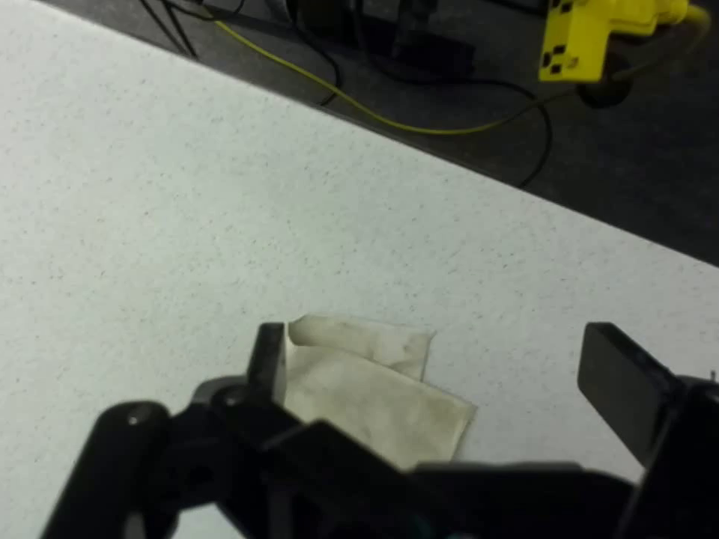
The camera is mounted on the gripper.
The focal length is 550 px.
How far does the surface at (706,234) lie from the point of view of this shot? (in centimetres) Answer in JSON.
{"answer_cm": 131.1}

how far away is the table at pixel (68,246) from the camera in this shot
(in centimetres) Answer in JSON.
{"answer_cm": 39.4}

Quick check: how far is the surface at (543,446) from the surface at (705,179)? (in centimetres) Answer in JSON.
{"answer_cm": 112.7}

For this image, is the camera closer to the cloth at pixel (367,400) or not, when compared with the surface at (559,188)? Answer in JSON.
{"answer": true}

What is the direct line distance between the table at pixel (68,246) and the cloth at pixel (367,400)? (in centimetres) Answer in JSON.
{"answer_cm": 24.9}

